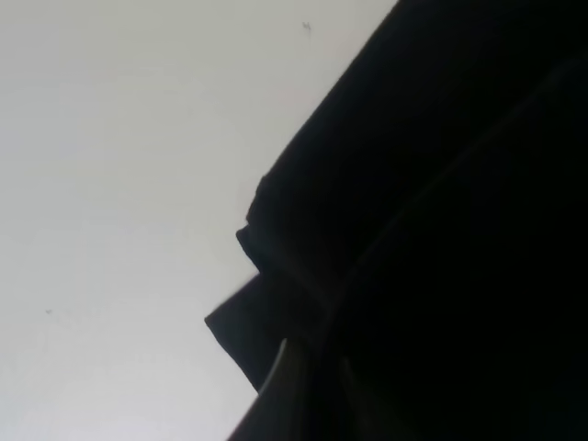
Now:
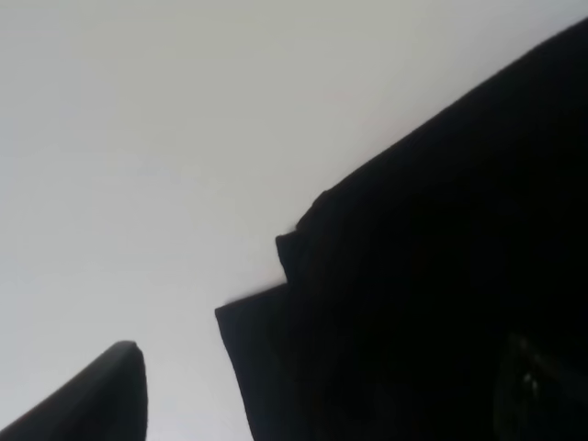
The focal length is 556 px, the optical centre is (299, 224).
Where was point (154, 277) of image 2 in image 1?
[75, 239]
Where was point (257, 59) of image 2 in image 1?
[115, 16]
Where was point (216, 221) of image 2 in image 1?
[115, 177]
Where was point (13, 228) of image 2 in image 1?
out of view
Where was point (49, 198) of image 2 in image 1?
out of view
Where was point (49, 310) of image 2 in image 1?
out of view
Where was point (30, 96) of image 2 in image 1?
out of view
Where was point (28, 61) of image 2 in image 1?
out of view
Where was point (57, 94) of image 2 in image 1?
out of view
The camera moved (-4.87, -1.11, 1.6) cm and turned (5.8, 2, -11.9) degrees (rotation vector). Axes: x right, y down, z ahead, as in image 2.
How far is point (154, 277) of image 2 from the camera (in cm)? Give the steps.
Same point in image 1: (75, 239)
Lens distortion: small
Without the rotation = (75, 239) rotated by (-5.8, -2, 11.9) degrees = (47, 246)
Disparity in x = 47 - 154 = -107 px
Pixels from centre = 47 - 299 = -252 px
Depth = (focal length · move right - pixels from centre · move ahead) / disparity = (556 · (-4.87) - (-252) · 1.6) / (-107) = (-2707.72 - (-403.2)) / (-107) = -2304.52 / (-107) = 21.5 cm
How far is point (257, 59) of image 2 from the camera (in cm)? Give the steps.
Same point in image 1: (115, 16)
Lens distortion: small
Without the rotation = (115, 16) rotated by (-5.8, -2, 11.9) degrees = (140, 42)
Disparity in x = 140 - 257 = -117 px
Pixels from centre = 140 - 299 = -159 px
Depth = (focal length · move right - pixels from centre · move ahead) / disparity = (556 · (-4.87) - (-159) · 1.6) / (-117) = (-2707.72 - (-254.4)) / (-117) = -2453.32 / (-117) = 21.0 cm
